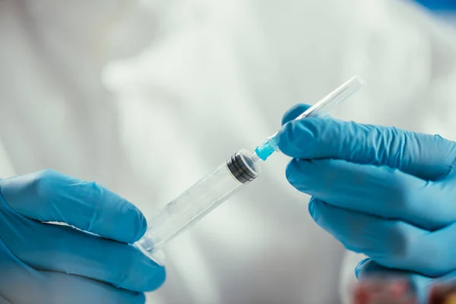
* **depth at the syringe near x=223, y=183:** 31.8 centimeters
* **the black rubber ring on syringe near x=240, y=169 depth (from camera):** 31.1 centimeters
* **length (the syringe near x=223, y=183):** 12.9 centimeters
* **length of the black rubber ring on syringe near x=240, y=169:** 1.4 centimeters
